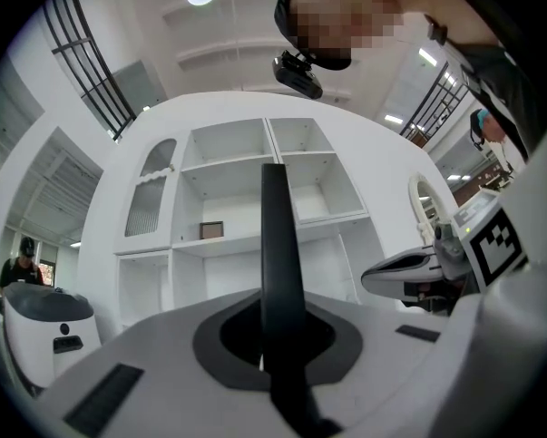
does the spot at pixel (357, 220) sit further than 20 cm away from the lens
[A] Yes [B] No
A
How far does the camera sit from the spot at pixel (360, 159)?
[A] 89.4 cm [B] 195.2 cm
A
I wonder if the spot at pixel (376, 209) is further away from the camera than the spot at pixel (151, 275).
[A] Yes [B] No
A
Along the viewing direction, how far away is the spot at pixel (259, 131)?
[A] 70.8 cm [B] 99.7 cm
A
Need depth of the spot at pixel (358, 110) from the camera.
[A] 322.2 cm [B] 197.6 cm
A
i need the depth for the spot at pixel (376, 147)
[A] 98.6 cm [B] 237.9 cm [C] 369.5 cm [D] 153.2 cm
A
Could you tell me how far apart the spot at pixel (376, 209) and the spot at pixel (259, 131) really are?
[A] 82.9 cm [B] 32.3 cm [C] 51.7 cm
A
